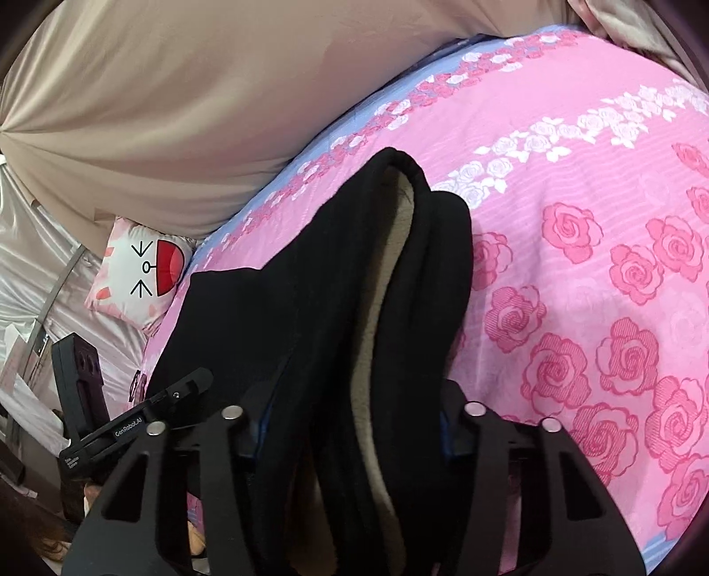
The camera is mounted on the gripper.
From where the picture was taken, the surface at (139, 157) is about 44.1 cm away.
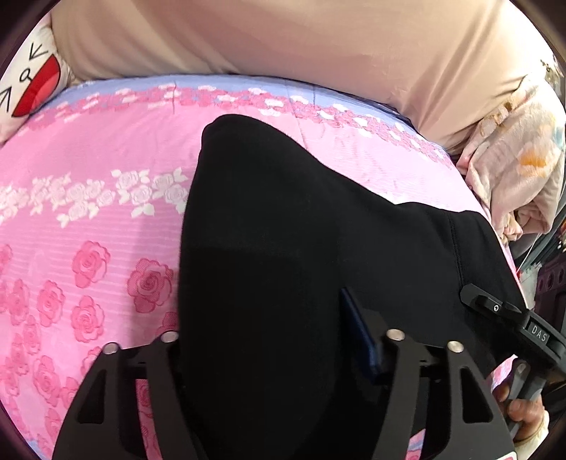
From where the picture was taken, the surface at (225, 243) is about 10.4 cm away.
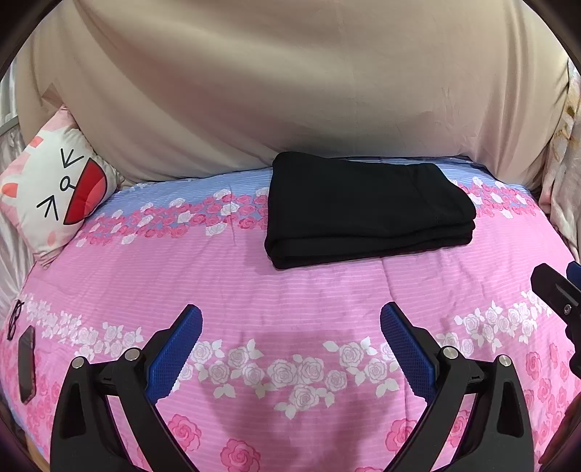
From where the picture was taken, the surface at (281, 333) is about 20.6 cm away.
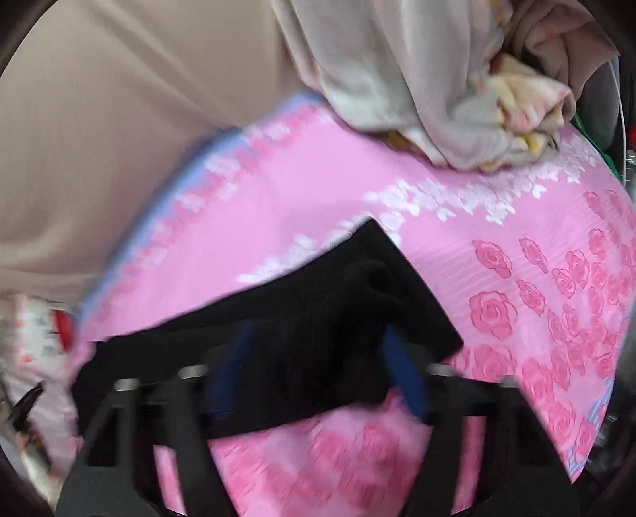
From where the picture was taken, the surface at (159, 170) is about 40.6 cm away.
